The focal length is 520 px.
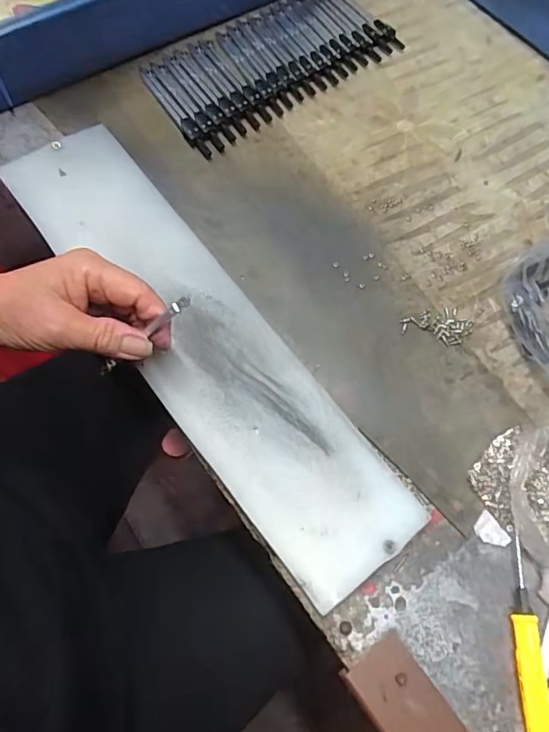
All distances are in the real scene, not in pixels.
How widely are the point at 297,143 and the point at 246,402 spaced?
24.3 cm

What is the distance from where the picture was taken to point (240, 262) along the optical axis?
404 millimetres

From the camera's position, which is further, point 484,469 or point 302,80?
point 302,80

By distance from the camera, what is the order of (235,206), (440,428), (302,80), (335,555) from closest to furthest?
(335,555) < (440,428) < (235,206) < (302,80)

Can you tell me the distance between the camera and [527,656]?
1.022ft

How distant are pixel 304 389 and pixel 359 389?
0.04m

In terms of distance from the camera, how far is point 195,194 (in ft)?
1.37

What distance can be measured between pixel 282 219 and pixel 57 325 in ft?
0.68

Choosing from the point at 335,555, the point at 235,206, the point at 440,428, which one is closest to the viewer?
the point at 335,555

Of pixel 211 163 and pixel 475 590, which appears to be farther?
pixel 211 163

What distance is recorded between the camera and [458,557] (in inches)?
13.49

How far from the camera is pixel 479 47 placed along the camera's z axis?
0.49 m

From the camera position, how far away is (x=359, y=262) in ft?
1.34

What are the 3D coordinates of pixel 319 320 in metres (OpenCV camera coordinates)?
(0.035, -0.036, 0.394)

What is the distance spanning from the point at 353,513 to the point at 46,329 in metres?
0.22

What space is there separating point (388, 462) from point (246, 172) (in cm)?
26.2

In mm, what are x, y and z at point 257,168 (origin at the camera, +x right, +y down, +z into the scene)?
(-15, -169, 432)

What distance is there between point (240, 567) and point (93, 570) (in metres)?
0.13

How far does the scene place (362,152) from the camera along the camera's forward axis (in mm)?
449

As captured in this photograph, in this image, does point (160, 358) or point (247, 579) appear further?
point (247, 579)

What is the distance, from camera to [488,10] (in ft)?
1.67

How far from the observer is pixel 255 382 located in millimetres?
364

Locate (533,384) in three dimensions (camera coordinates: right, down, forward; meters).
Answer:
(0.197, 0.013, 0.384)
